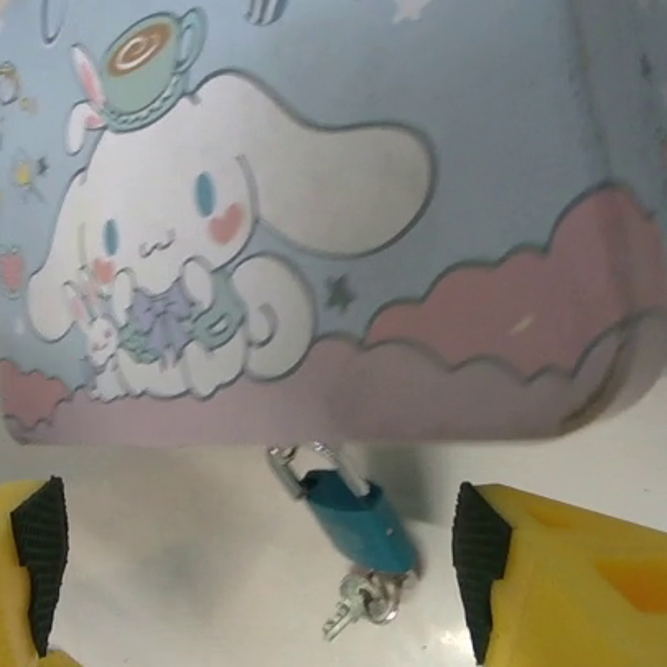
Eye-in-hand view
From the current fingertip position, the small teal padlock at pixel [354, 522] is reached by moving 0.023 m to the right, 0.052 m down and 0.047 m forward.
Pointing the fingers straight at the tiny silvery key at pixel [363, 605] calls for a shift of 0.030 m to the right and 0.094 m down.
The approach-axis offset between the TCP and the tiny silvery key at pixel [363, 605] is 0.055 m.
